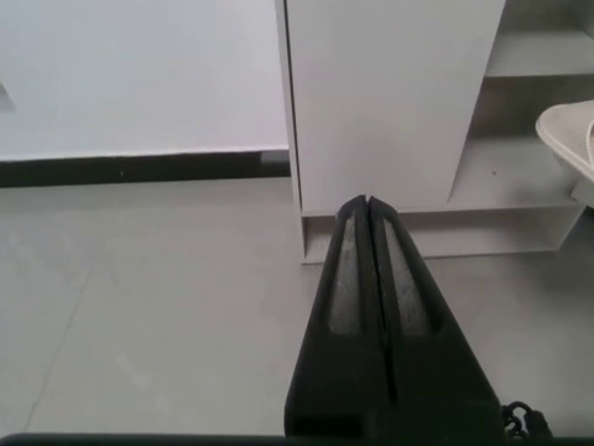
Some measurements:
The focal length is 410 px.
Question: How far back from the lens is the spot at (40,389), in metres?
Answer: ~0.580 m

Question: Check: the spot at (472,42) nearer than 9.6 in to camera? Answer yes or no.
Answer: no

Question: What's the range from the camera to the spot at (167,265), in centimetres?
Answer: ~69.6 cm

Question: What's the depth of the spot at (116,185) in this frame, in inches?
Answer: ~32.2 in

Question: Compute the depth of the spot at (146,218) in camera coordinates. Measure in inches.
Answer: ~30.1 in

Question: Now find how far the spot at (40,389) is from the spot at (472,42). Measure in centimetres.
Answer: ~70.4 cm

